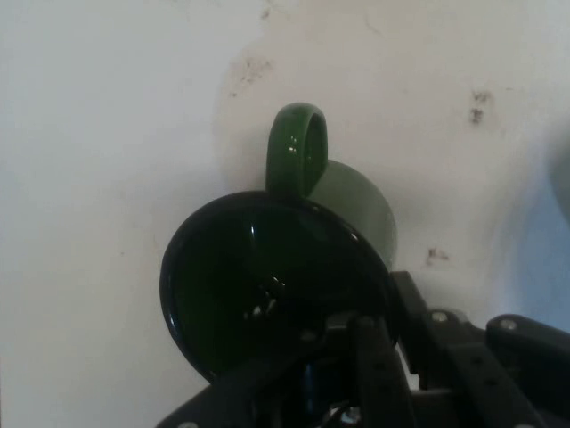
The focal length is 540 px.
Question: Let me know whether the spot at pixel <83, 111> is farther from the camera than 10 cm.
Answer: yes

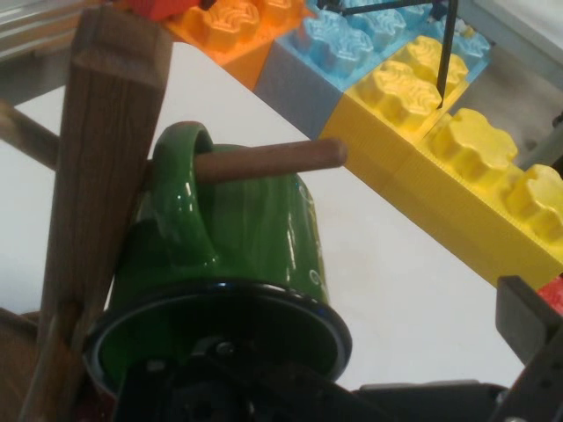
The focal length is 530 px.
Question: Let me know whether the wooden mug tree @ <97, 175> is farther from the camera than 6 cm.
Answer: yes

